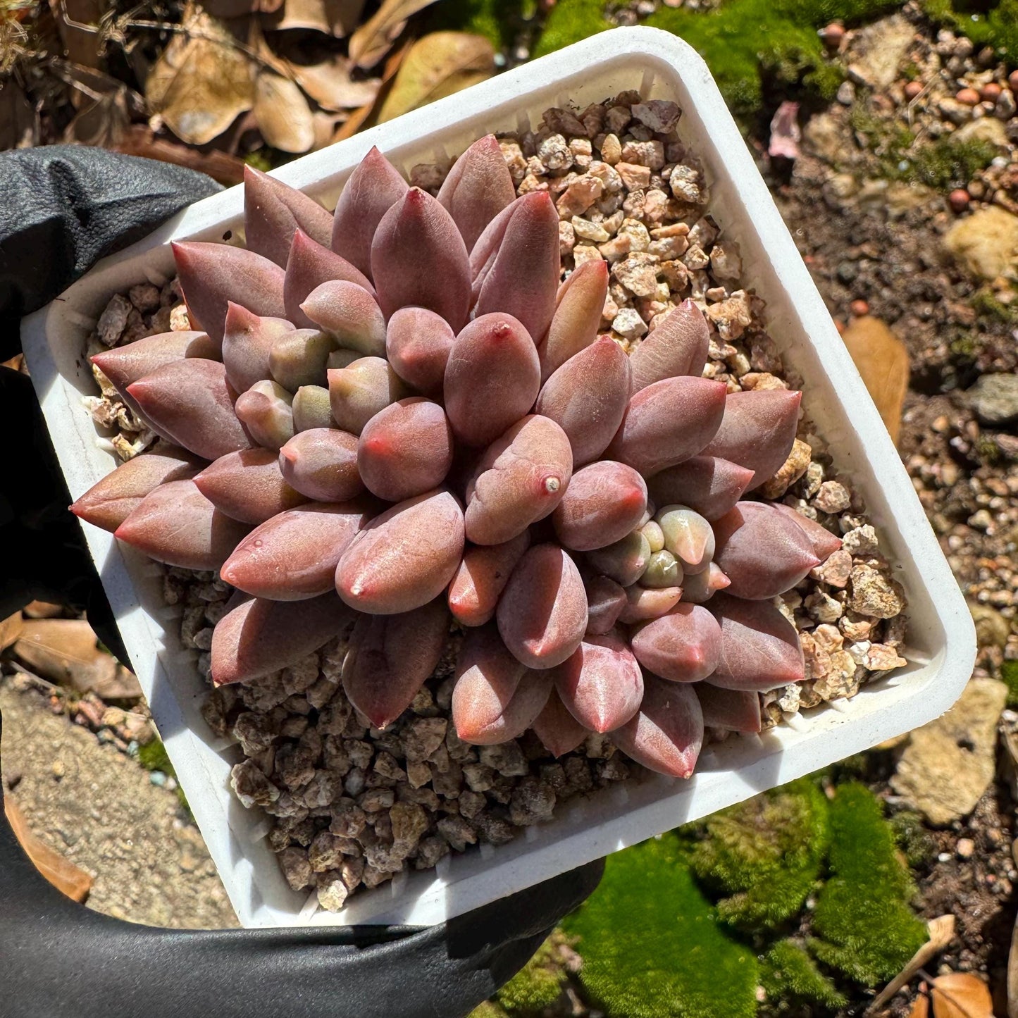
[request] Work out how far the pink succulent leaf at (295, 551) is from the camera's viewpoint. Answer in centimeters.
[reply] 13.2 cm
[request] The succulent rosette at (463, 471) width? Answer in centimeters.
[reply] 7.6 cm
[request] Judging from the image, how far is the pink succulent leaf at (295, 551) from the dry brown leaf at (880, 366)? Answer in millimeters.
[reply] 127 mm
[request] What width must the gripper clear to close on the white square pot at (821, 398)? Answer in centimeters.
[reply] 9.3 cm
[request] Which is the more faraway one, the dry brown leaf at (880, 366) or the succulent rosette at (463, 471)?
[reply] the dry brown leaf
